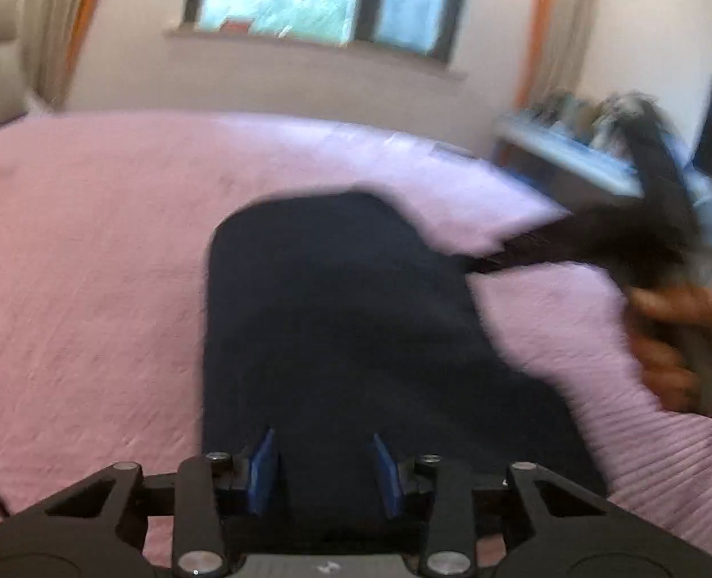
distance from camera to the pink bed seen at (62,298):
12.6 inches.
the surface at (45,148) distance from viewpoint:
31.8 inches.
